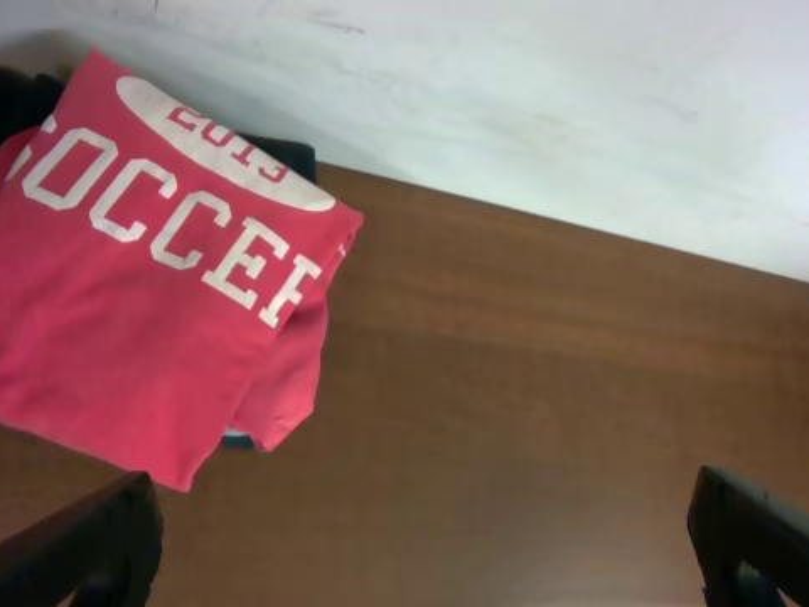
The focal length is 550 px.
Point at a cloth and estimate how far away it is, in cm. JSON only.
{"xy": [152, 252], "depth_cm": 31.5}
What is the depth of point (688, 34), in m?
0.348
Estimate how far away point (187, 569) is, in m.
0.388
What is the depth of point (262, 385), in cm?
34.5
